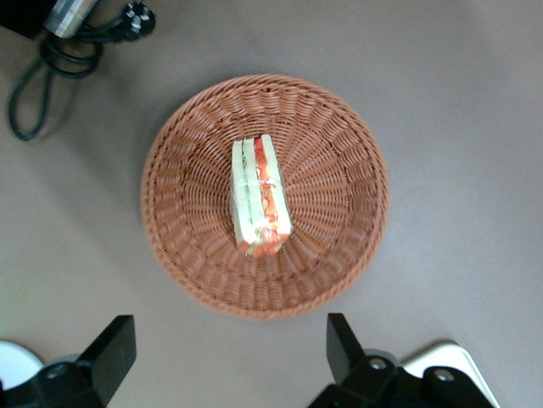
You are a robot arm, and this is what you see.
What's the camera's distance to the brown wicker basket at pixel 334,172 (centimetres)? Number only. 42.4
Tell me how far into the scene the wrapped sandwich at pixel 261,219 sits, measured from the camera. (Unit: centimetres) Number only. 33.5
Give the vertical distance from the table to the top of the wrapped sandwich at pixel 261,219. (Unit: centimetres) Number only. 11.9
